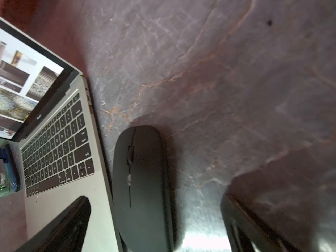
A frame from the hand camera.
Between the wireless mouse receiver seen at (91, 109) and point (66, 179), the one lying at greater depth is point (66, 179).
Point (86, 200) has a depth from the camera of 0.090m.
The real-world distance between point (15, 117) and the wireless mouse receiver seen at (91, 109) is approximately 0.195m.
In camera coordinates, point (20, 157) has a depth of 0.306m.
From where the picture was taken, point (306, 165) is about 0.085m away.
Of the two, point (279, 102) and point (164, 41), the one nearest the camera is point (279, 102).
